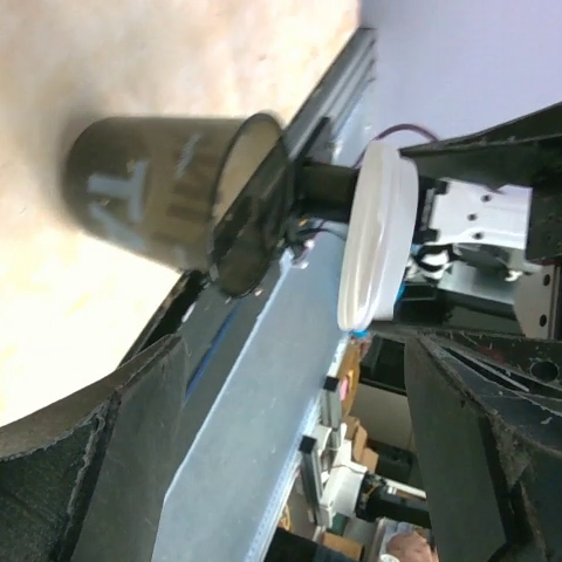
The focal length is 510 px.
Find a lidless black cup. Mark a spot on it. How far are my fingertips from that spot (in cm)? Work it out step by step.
Where the fingertips would meet: pixel (294, 347), depth ~ 14.9 cm
Lidless black cup: pixel (177, 180), depth ~ 20.8 cm
Ahead = object depth - fingertip depth = 20.8 - 14.9 = 5.9 cm
Right of the fingertips ~ -4.8 cm
Down from the fingertips ~ -6.1 cm
Distance = sqrt(ahead**2 + right**2 + down**2) = sqrt(5.9**2 + (-4.8)**2 + (-6.1)**2) = 9.7 cm
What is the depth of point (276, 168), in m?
0.254
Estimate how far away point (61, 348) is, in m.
0.273
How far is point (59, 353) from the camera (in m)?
0.273
